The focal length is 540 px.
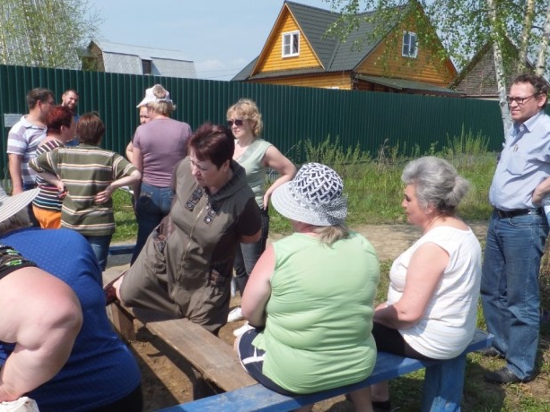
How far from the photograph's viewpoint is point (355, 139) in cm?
1322

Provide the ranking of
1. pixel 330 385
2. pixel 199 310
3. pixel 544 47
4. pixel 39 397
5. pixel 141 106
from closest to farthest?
pixel 39 397
pixel 330 385
pixel 199 310
pixel 141 106
pixel 544 47

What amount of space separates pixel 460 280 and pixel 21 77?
7.56 metres

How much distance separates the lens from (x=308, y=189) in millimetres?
2189

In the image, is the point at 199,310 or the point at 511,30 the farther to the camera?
the point at 511,30

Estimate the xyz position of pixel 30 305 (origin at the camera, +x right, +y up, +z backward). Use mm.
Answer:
(-590, -242, -1312)

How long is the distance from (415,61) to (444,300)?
581 cm

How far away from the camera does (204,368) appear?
97.0 inches

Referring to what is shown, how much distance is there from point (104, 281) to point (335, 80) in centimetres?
2123

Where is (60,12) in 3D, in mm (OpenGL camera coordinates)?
(-7768, 7038, -19655)

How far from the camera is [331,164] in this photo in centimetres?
1133

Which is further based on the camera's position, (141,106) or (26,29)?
(26,29)

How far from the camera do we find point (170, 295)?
294 centimetres

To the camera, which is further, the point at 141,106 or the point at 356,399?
the point at 141,106

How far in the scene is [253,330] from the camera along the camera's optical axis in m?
2.48

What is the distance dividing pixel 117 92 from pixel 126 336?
20.4 ft

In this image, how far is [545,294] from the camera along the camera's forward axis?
13.1ft

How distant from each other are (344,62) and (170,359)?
2130cm

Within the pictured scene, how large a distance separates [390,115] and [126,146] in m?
7.45

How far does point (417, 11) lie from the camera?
21.4 feet

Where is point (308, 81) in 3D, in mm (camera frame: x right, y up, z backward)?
(1528, 5760, -24898)

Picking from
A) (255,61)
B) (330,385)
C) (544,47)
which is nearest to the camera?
(330,385)

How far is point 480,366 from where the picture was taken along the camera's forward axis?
3502 millimetres
